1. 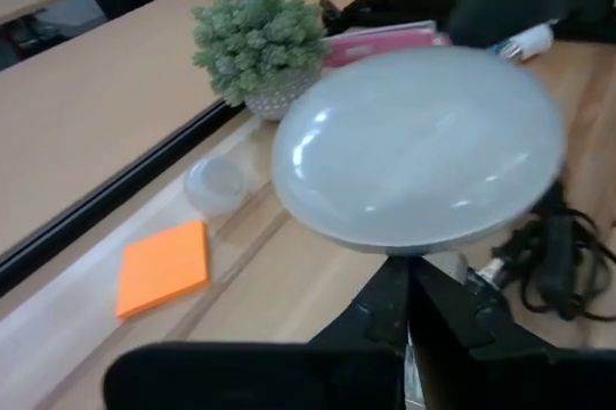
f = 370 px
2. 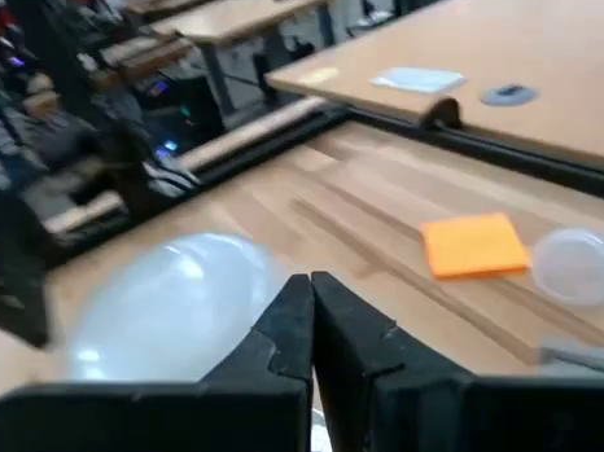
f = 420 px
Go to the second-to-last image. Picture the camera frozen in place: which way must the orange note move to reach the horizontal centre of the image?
right
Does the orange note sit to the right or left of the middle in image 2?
right
